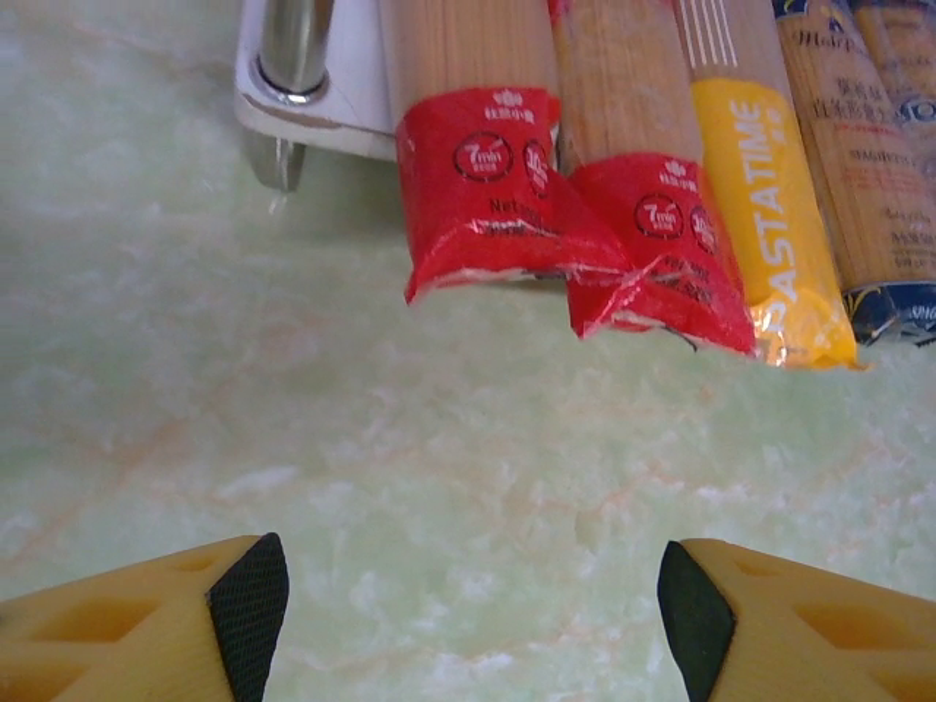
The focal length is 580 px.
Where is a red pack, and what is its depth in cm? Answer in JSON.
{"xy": [492, 215], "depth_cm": 19.0}
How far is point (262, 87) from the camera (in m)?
0.222
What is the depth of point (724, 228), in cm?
25.8
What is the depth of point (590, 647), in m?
0.259
